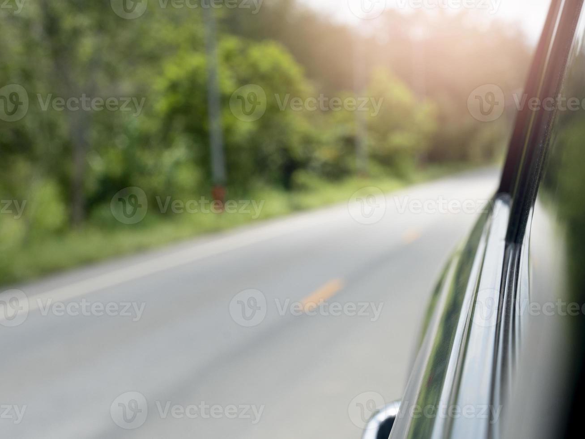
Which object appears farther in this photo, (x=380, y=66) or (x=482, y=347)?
(x=380, y=66)

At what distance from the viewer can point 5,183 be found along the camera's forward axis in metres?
15.7

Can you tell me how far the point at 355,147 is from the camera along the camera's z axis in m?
33.9

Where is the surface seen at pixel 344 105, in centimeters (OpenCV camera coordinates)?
(265, -585, 3487)

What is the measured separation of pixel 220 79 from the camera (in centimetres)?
2076

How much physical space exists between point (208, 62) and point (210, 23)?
1.35m

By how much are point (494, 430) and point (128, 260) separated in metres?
10.8

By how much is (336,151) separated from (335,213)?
13493 millimetres

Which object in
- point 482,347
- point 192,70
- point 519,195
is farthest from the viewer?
point 192,70

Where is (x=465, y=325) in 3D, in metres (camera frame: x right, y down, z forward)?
(0.36, 0.22, 1.43)

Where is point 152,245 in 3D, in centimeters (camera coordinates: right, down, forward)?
(-265, 49, 1284)

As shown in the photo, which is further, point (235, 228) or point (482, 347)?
point (235, 228)

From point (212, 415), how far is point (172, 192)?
46.3 feet

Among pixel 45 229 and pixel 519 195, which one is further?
pixel 45 229

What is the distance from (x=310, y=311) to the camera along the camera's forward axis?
703cm

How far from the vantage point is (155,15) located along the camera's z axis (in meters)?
15.3

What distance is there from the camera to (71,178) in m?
16.1

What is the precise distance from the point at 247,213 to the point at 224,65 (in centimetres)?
670

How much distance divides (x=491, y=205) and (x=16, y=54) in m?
13.4

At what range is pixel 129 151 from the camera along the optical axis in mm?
17186

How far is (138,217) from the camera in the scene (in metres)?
15.8

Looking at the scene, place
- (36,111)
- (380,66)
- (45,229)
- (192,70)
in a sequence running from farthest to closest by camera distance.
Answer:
(380,66), (192,70), (36,111), (45,229)

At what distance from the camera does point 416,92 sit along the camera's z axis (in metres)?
51.0
